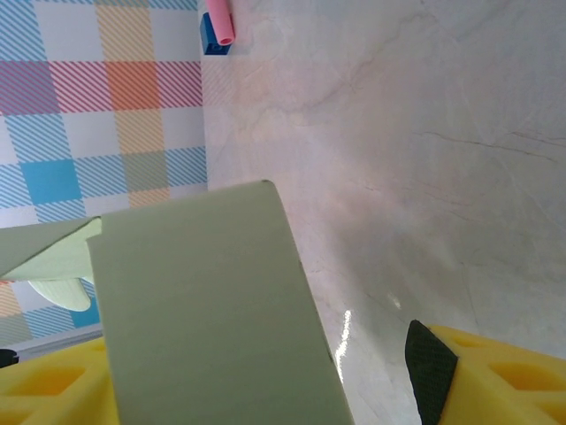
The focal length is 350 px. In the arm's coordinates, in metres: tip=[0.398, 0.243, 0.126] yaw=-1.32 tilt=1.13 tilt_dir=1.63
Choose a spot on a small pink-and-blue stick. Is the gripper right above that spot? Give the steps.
Small pink-and-blue stick: pixel (217, 25)
Spot straight below the gripper: (542, 262)
Gap right in the image ≈ -0.391 m
Gap up in the image ≈ 0.164 m
Image right, in the arm's axes = (cos(yaw), sin(yaw)) = (cos(-1.32), sin(-1.32)) = (0.248, -0.969)
Image up, in the arm's axes = (-sin(yaw), cos(yaw)) = (0.969, 0.248)
Move = gap right × image right + gap up × image up = -0.391 × (0.248, -0.969) + 0.164 × (0.969, 0.248) = (0.062, 0.420) m
Goal = tip + move = (0.398, 0.243) + (0.062, 0.420) = (0.460, 0.663) m
Distance to move = √(0.062² + 0.420²) = 0.425 m
Lined up (within 0.02 m)? 0.425 ≥ 0.02, so no
